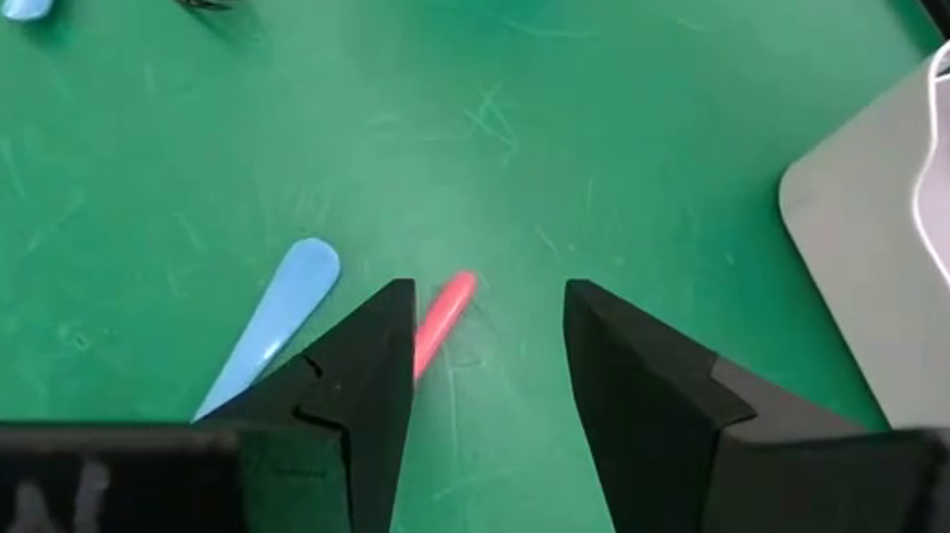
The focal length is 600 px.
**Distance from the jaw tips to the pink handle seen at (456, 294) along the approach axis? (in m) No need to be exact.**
That'd be 0.09 m.

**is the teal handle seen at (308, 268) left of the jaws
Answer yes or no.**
Yes

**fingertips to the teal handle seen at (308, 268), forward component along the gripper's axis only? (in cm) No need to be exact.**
About 10 cm along the axis.

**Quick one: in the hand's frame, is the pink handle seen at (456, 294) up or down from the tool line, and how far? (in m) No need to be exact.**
Move the gripper 0.05 m down.

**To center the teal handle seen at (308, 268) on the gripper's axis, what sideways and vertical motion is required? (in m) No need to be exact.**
The gripper should go 0.05 m left and 0.04 m down.

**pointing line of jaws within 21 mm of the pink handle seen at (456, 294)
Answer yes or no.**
No

